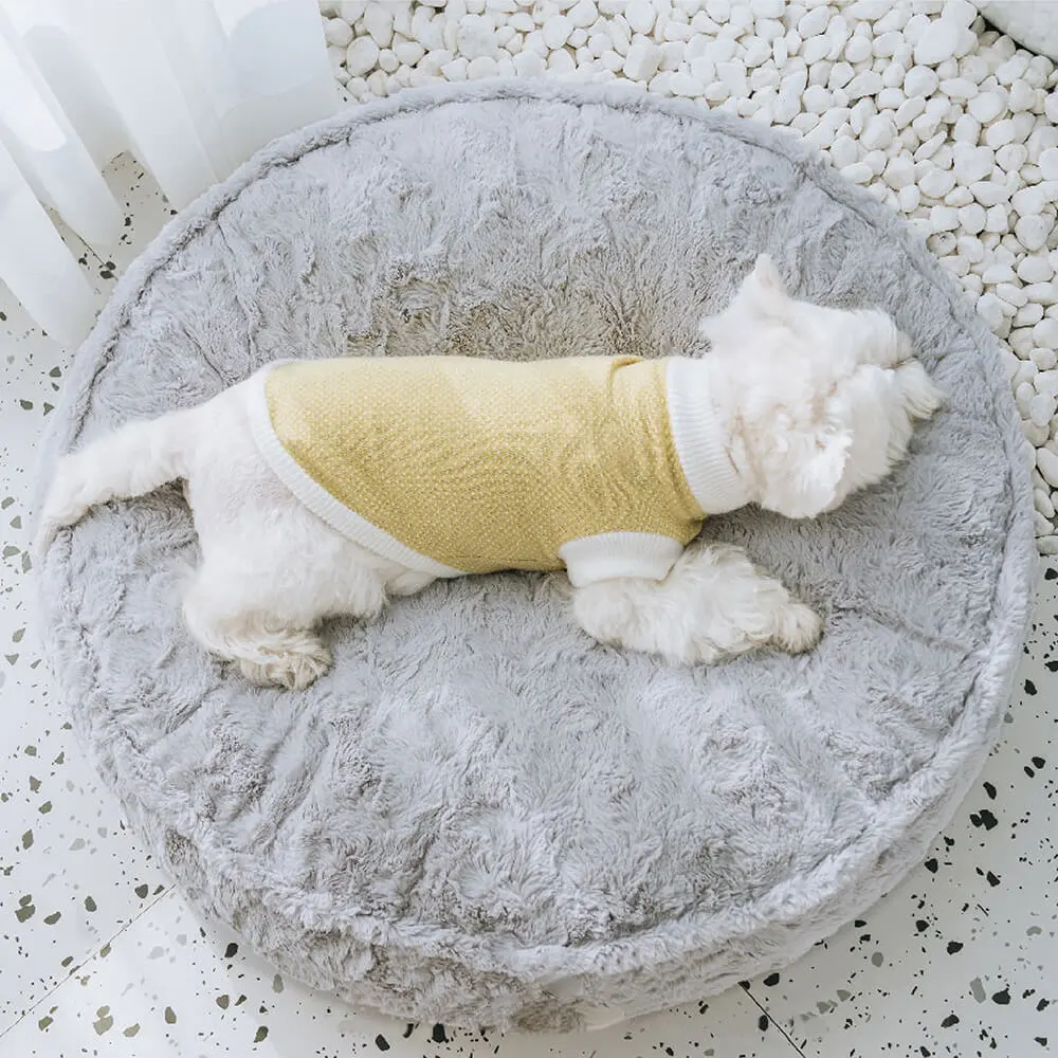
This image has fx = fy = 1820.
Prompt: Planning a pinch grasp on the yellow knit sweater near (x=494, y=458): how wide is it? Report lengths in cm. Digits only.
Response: 13.1

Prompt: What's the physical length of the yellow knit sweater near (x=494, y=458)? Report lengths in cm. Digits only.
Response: 29.6

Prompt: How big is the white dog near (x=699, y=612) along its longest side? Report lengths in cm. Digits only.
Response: 55.7

